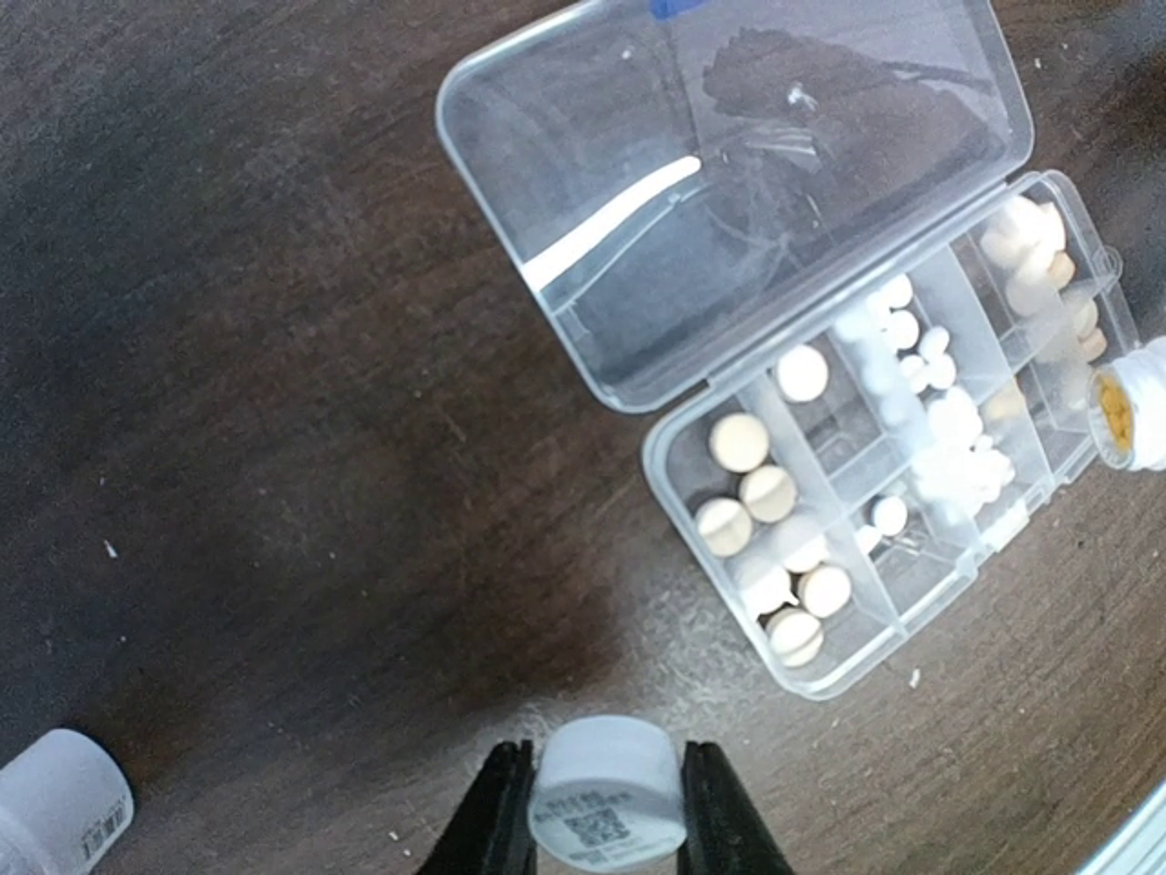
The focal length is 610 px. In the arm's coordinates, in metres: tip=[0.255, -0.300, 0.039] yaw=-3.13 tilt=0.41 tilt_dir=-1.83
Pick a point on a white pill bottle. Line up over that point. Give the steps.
White pill bottle: at (1126, 387)
Where the gripper would land: (605, 774)
Offset right in the image ≈ 0.108 m
Offset up in the image ≈ 0.067 m
Image right, in the arm's axes = (cos(yaw), sin(yaw)) = (cos(-3.13), sin(-3.13)) = (-1.000, -0.012)
Image up, in the arm's axes = (-sin(yaw), cos(yaw)) = (0.012, -1.000)
Move = offset right × image right + offset up × image up = 0.108 × (-1.000, -0.012) + 0.067 × (0.012, -1.000) = (-0.107, -0.068) m
New position = tip + move = (0.255, -0.300) + (-0.107, -0.068) = (0.148, -0.368) m
Length of the move = √((-0.107)² + (-0.068)²) = 0.127 m
Lined up already (within 0.02 m)? 0.127 ≥ 0.02, so no
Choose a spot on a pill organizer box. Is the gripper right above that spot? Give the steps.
Pill organizer box: at (702, 177)
Where the gripper would land: (605, 774)
Offset right in the image ≈ 0.023 m
Offset up in the image ≈ 0.110 m
Image right, in the arm's axes = (cos(yaw), sin(yaw)) = (cos(-3.13), sin(-3.13)) = (-1.000, -0.012)
Image up, in the arm's axes = (-sin(yaw), cos(yaw)) = (0.012, -1.000)
Move = offset right × image right + offset up × image up = 0.023 × (-1.000, -0.012) + 0.110 × (0.012, -1.000) = (-0.022, -0.110) m
New position = tip + move = (0.255, -0.300) + (-0.022, -0.110) = (0.233, -0.410) m
Length of the move = √((-0.022)² + (-0.110)²) = 0.112 m
Lined up (within 0.02 m)? 0.112 ≥ 0.02, so no
